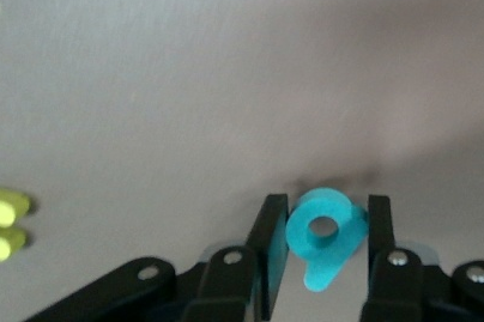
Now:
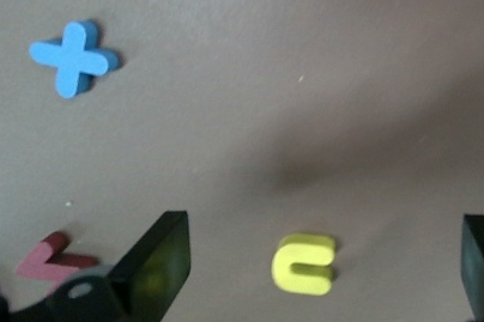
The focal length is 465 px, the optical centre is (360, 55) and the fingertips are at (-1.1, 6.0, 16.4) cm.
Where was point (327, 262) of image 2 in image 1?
[10, 222]
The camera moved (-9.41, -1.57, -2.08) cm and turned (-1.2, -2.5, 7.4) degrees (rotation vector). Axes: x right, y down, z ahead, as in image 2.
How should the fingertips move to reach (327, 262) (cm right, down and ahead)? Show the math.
Match in image 1: (10, 222)
Lens distortion: small
Without the rotation = (10, 222) rotated by (1.2, 2.5, -7.4) degrees = (66, 247)
Disparity in x = 66 - 327 = -261 px
Pixels from centre = 66 - 360 = -294 px
Depth = (focal length * move right - pixels from centre * move ahead) / disparity = (465 * (-9.41) - (-294) * (-2.08)) / (-261) = (-4375.65 - 611.52) / (-261) = -4987.17 / (-261) = 19.1 cm
Right of the camera = (x - centre x) * depth / focal length = (327 - 360) * 19.1 / 465 = -1.4 cm
Down from the camera = (y - centre y) * depth / focal length = (262 - 55) * 19.1 / 465 = 8.5 cm
From the fingertips = (right, down, depth) - fingertips = (-1.4, 8.5, 19.1) - (-1.1, 6.0, 16.4) = (-0.3, 2.5, 2.7) cm
Would closing now pinch that exact spot? no
